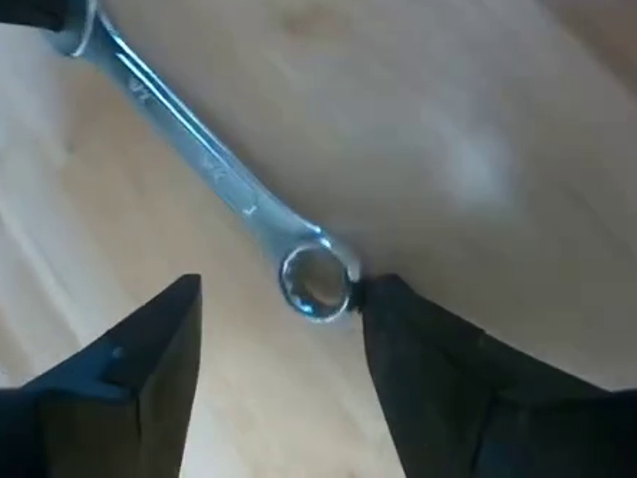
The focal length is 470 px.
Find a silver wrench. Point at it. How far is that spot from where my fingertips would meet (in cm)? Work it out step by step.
Where the fingertips would meet: at (302, 296), depth ~ 10.9 cm
Silver wrench: at (296, 241), depth ~ 11.2 cm
Ahead = object depth - fingertip depth = 11.2 - 10.9 = 0.3 cm
Right of the fingertips ~ -0.1 cm
Down from the fingertips ~ -1.3 cm
Distance = sqrt(ahead**2 + right**2 + down**2) = sqrt(0.3**2 + (-0.1)**2 + (-1.3)**2) = 1.3 cm
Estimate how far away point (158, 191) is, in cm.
13.6
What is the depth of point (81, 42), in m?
0.133
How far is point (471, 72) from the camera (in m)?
0.084
